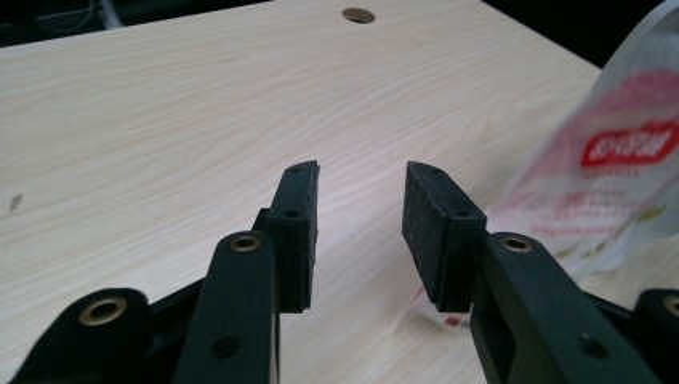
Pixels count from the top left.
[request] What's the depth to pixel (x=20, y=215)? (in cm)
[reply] Roughly 24.6 cm from the viewpoint.
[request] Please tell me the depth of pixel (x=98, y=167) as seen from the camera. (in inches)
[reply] I'd estimate 11.0 in.
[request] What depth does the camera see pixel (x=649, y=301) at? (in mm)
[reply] Looks like 62 mm.
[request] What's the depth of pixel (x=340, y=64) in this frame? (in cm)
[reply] It's roughly 41.9 cm from the lens.
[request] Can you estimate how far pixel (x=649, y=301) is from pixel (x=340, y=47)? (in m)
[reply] Close to 0.438 m.
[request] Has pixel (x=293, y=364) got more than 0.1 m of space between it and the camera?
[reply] Yes
